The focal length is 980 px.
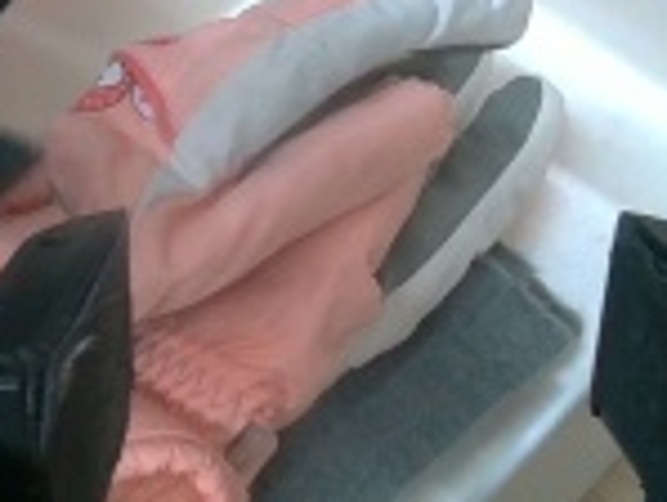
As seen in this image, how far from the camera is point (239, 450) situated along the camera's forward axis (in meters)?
0.224

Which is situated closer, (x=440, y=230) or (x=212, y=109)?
(x=212, y=109)

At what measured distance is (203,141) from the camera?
0.657 ft

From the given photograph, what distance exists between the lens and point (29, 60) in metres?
0.303

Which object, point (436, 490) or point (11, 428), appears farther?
point (436, 490)

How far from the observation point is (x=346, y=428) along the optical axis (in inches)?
10.14

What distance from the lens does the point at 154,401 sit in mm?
209

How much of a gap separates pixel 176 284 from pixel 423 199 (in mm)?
90

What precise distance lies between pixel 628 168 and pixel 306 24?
0.147m

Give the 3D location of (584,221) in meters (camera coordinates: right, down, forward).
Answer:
(0.078, -0.009, 0.311)

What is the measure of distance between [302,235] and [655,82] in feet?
0.538

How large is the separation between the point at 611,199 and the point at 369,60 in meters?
0.125

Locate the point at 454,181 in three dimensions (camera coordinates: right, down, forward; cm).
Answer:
(3.2, -1.9, 26.6)

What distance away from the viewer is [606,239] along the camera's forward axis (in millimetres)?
308

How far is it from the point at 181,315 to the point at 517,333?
0.099m

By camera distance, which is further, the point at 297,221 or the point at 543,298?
the point at 543,298

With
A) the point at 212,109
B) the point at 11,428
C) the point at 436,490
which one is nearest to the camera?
the point at 11,428

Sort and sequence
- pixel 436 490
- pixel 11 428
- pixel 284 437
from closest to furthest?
pixel 11 428, pixel 284 437, pixel 436 490

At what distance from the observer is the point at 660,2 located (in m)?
0.302

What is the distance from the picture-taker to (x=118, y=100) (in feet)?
0.682

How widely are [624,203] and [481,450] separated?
0.092 meters

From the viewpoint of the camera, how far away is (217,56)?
208 millimetres

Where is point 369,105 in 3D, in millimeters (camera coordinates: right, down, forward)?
(8, -33, 222)
